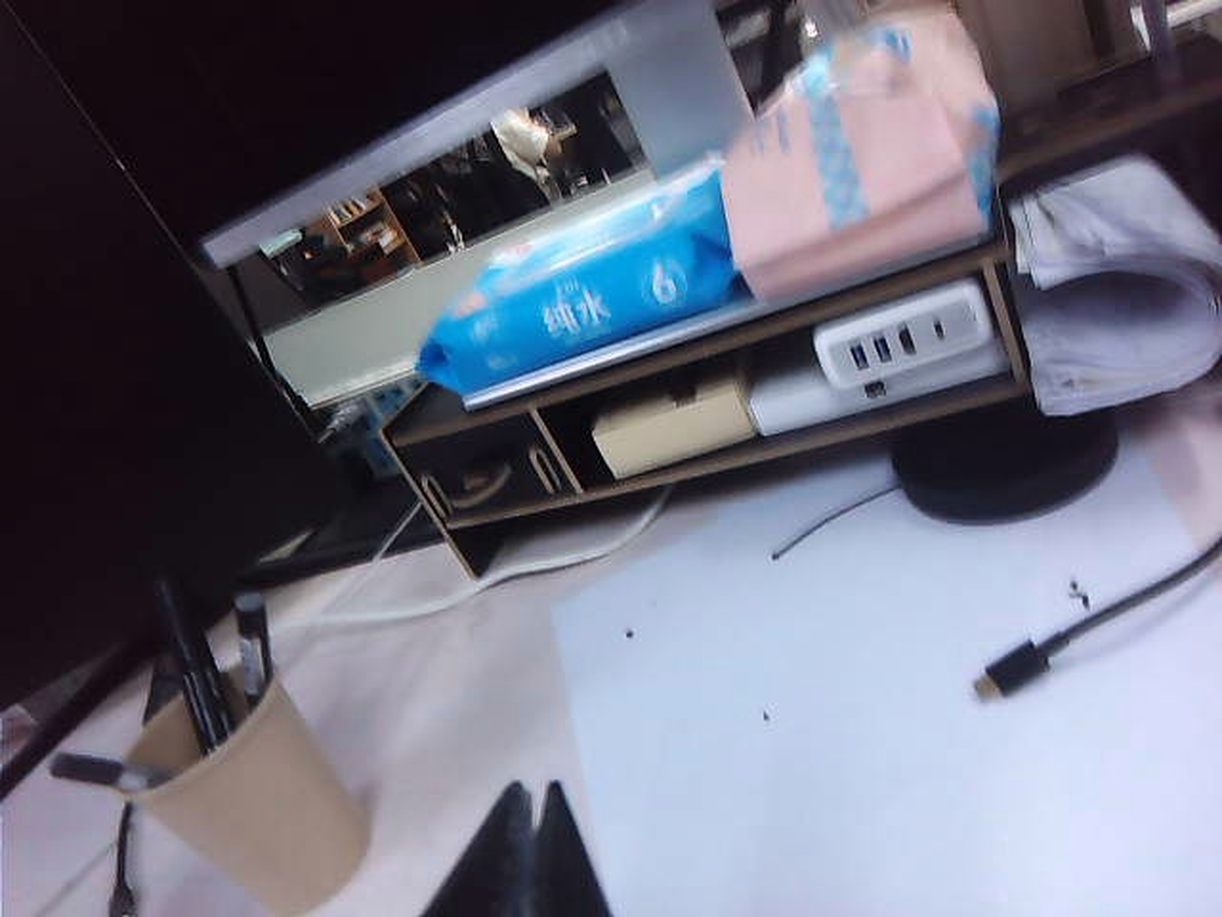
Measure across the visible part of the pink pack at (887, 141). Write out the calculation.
Physical span ≈ 14.2 cm
Edge pixels: (724, 201), (995, 103)
Apparent span = √((995 - 724)² + (201 - 103)²) = 288 px
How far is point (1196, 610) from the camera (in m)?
0.31
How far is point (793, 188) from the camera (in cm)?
39.2
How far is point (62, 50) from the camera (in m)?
0.51
